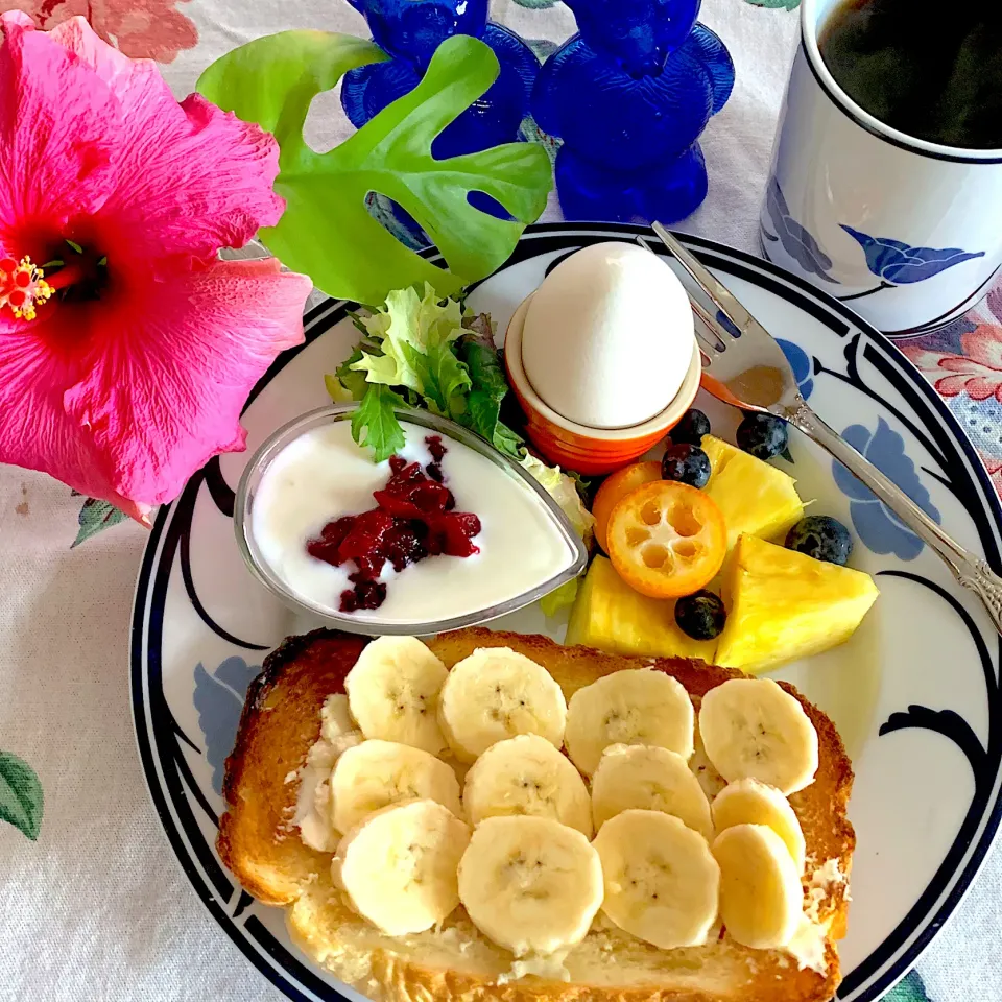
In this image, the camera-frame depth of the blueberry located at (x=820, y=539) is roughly 397 millimetres.
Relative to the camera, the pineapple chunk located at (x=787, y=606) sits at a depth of 384 millimetres.
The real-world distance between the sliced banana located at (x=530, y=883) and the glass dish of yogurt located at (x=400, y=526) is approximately 102 millimetres.
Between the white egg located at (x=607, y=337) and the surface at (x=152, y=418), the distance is 126 millimetres.
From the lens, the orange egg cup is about 395 millimetres away.
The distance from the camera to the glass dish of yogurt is 393 millimetres.
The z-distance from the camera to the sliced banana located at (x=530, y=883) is 342 millimetres.
